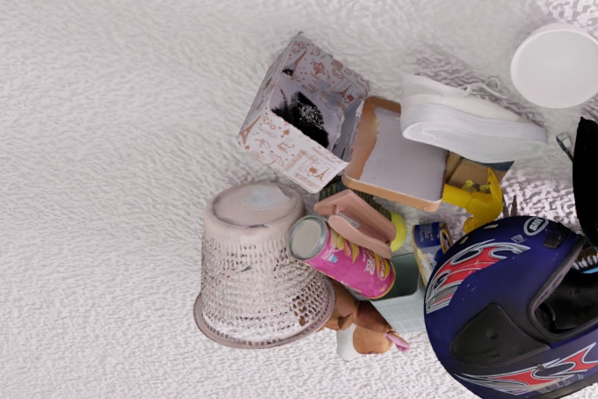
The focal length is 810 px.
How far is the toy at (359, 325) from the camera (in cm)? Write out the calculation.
Edge pixels: (332, 280), (399, 351)
True span parallel to the image plane ≈ 16.9 cm
Span in pixels = √((399 − 332)² + (351 − 280)²) = 98 px
Depth = focal length × true span ÷ span in pixels = 810 × 16.9 ÷ 98 = 139.7 cm
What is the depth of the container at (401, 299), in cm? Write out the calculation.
Edge pixels: (401, 253), (403, 336)
True span parallel to the image plane ≈ 13.8 cm
Span in pixels = √((403 − 401)² + (336 − 253)²) = 83 px
Depth = focal length × true span ÷ span in pixels = 810 × 13.8 ÷ 83 = 134.7 cm
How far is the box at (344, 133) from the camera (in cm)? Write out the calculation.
Edge pixels: (262, 80), (439, 206)
True span parallel to the image plane ≈ 28.7 cm
Span in pixels = √((439 − 262)² + (206 − 80)²) = 217 px
Depth = focal length × true span ÷ span in pixels = 810 × 28.7 ÷ 217 = 107.1 cm
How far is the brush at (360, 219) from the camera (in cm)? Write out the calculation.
Edge pixels: (321, 198), (392, 255)
True span parallel to the image plane ≈ 13.2 cm
Span in pixels = √((392 − 321)² + (255 − 198)²) = 91 px
Depth = focal length × true span ÷ span in pixels = 810 × 13.2 ÷ 91 = 117.5 cm
